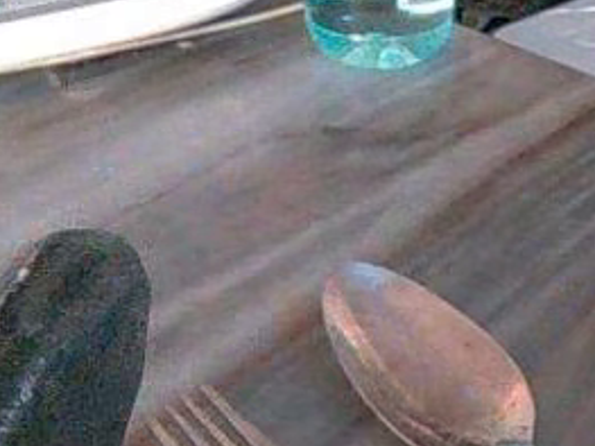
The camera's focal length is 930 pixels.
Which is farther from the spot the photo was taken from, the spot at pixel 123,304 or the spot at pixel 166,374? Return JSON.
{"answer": "spot at pixel 166,374"}
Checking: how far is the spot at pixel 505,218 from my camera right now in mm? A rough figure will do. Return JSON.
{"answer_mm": 315}
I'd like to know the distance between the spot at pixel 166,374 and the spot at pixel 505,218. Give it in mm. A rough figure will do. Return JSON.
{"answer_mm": 131}
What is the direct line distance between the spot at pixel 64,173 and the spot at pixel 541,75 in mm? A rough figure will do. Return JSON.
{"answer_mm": 214}
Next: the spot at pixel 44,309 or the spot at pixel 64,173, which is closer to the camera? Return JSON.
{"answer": "spot at pixel 44,309"}
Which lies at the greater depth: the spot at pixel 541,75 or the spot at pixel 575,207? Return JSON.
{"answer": "spot at pixel 541,75"}
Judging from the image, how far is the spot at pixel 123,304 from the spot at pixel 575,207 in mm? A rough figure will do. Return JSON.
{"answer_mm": 255}
